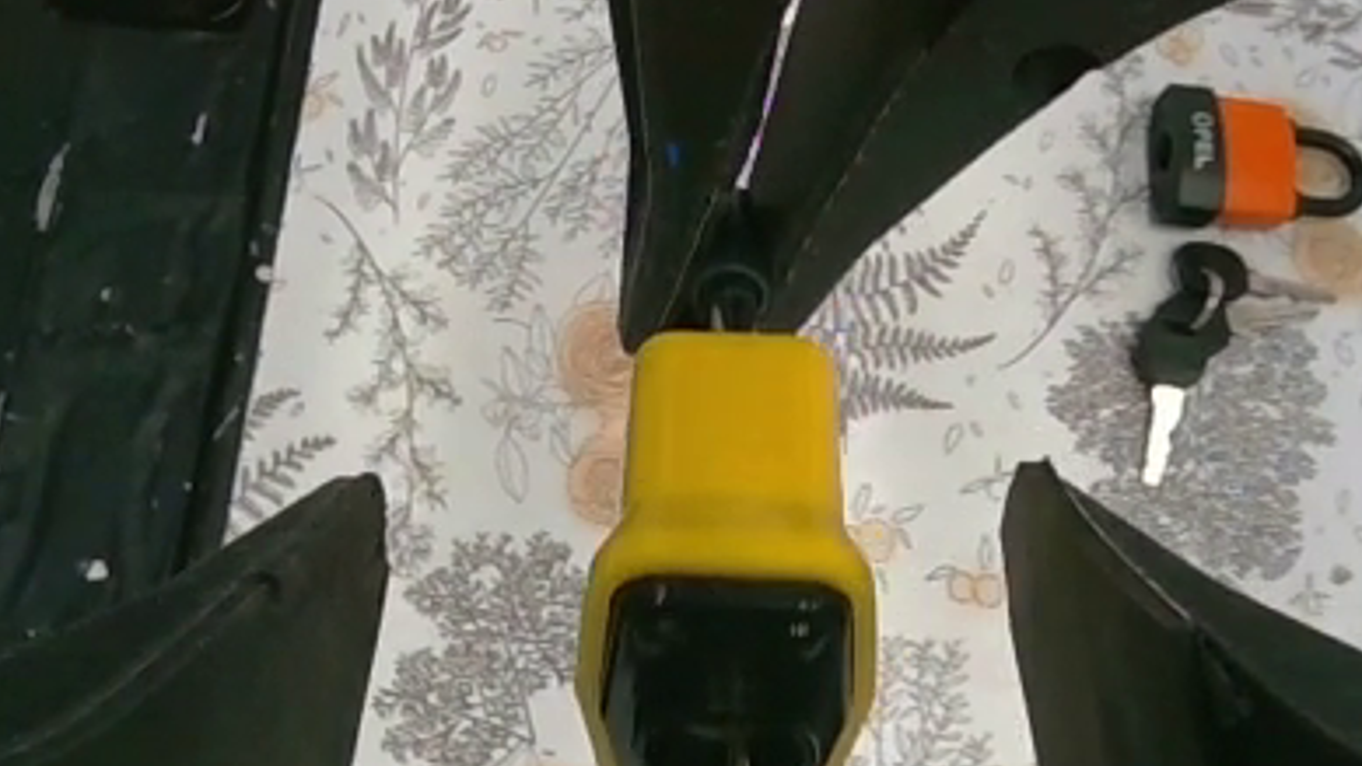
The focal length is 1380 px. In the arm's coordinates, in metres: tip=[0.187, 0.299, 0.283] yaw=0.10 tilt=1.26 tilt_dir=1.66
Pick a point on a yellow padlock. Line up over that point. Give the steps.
Yellow padlock: at (733, 592)
Spot straight below the gripper: (695, 506)
Error right in the image ≈ 0.003 m
Error up in the image ≈ -0.012 m
Image right, in the arm's axes = (cos(yaw), sin(yaw)) = (cos(0.10), sin(0.10)) = (0.995, 0.100)
Image up, in the arm's axes = (-sin(yaw), cos(yaw)) = (-0.100, 0.995)
Move = error right × image right + error up × image up = 0.003 × (0.995, 0.100) + (-0.012) × (-0.100, 0.995) = (0.004, -0.012) m
Target = tip + move = (0.187, 0.299) + (0.004, -0.012) = (0.191, 0.287) m
Length of the move = √(0.004² + (-0.012)²) = 0.013 m
Lined up before the move (within 0.02 m)? 0.013 < 0.02, so yes
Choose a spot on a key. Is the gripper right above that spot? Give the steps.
Key: at (1185, 330)
Spot straight below the gripper: (695, 506)
Error right in the image ≈ 0.160 m
Error up in the image ≈ 0.126 m
Image right, in the arm's axes = (cos(yaw), sin(yaw)) = (cos(0.10), sin(0.10)) = (0.995, 0.100)
Image up, in the arm's axes = (-sin(yaw), cos(yaw)) = (-0.100, 0.995)
Move = error right × image right + error up × image up = 0.160 × (0.995, 0.100) + 0.126 × (-0.100, 0.995) = (0.147, 0.141) m
Target = tip + move = (0.187, 0.299) + (0.147, 0.141) = (0.334, 0.440) m
Length of the move = √(0.147² + 0.141²) = 0.204 m
Lined up (within 0.02 m)? 0.204 ≥ 0.02, so no
